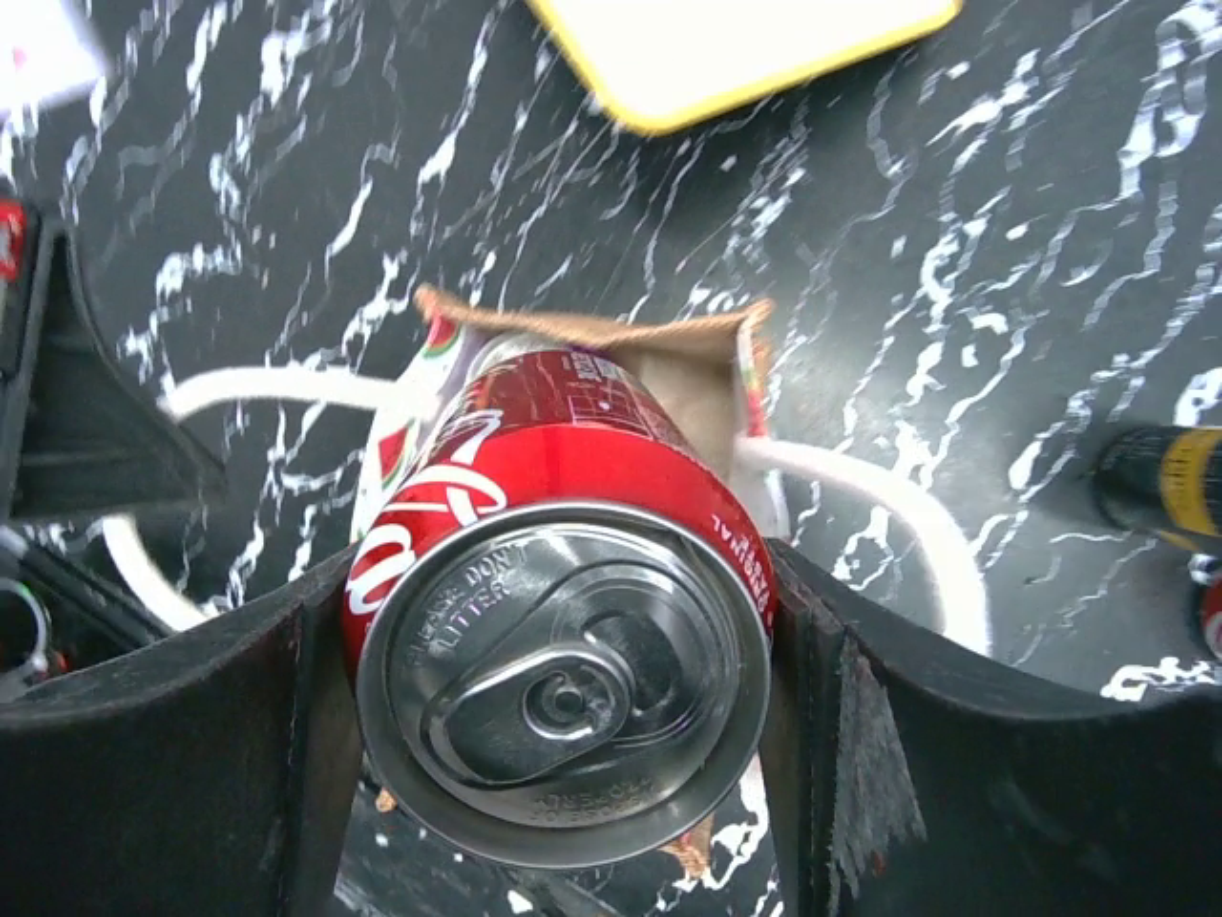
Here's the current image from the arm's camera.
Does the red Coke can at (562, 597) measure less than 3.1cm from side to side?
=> no
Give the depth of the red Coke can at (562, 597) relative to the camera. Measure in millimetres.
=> roughly 100mm
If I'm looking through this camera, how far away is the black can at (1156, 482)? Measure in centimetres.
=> roughly 32.6cm
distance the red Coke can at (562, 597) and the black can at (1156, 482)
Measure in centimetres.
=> roughly 33.4cm
